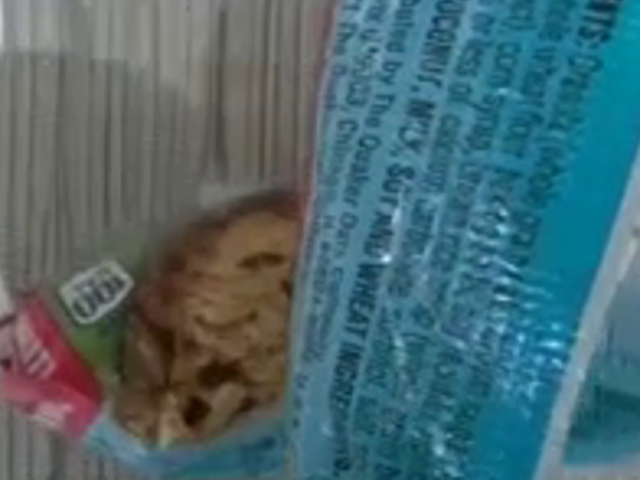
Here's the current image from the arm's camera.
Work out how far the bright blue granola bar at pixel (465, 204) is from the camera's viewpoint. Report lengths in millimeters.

Approx. 78 millimeters.

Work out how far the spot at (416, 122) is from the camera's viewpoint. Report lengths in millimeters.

Approx. 80 millimeters.

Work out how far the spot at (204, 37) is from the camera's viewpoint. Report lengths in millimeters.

Approx. 137 millimeters.

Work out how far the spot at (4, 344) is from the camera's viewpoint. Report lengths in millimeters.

Approx. 120 millimeters.

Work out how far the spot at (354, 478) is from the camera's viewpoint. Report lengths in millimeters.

Approx. 81 millimeters.

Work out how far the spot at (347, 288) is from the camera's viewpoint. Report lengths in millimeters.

Approx. 82 millimeters.

